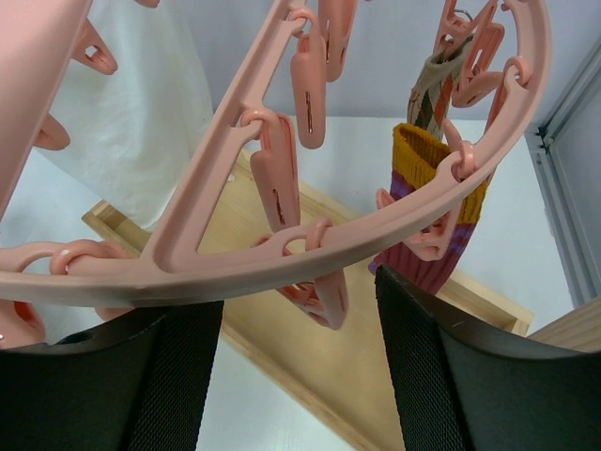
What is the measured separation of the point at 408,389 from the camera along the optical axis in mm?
106

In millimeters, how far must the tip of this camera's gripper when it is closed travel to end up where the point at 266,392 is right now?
354

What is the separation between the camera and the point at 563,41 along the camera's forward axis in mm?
538

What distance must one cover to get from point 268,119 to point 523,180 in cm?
58.6

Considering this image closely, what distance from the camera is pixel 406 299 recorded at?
108mm

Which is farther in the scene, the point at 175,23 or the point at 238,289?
the point at 175,23

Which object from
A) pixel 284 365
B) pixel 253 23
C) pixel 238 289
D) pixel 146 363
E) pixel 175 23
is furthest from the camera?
pixel 253 23

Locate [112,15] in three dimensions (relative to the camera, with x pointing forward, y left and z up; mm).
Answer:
(368, 194, 211)

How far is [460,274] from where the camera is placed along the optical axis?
46.1 cm

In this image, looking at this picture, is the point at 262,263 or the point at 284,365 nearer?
the point at 262,263

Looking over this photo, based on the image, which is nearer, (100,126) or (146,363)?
(146,363)

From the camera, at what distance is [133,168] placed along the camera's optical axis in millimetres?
486

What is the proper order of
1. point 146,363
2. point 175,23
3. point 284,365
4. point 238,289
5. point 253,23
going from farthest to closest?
point 253,23, point 284,365, point 175,23, point 238,289, point 146,363

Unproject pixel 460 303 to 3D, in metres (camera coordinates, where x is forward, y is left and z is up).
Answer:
(0.481, -0.203, -0.101)

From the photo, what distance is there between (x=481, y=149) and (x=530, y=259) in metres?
0.47

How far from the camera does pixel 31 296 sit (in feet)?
0.32

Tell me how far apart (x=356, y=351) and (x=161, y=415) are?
0.40 m

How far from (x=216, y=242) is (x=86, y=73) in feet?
0.88

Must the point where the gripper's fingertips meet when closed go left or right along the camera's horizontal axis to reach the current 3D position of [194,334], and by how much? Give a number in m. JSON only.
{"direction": "left", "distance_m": 0.031}

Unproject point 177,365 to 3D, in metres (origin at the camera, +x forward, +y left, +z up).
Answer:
(0.095, 0.033, -0.036)

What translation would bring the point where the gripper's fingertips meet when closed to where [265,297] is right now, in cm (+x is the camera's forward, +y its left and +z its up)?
(35.5, 5.3, -8.1)

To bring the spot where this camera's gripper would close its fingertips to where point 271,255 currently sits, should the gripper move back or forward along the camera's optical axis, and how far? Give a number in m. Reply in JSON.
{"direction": "back", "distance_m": 0.053}

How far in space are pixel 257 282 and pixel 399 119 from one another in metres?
0.65

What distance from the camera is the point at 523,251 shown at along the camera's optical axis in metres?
0.52

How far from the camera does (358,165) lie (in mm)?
622

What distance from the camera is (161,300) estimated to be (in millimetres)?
95

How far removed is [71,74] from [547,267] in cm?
63.2
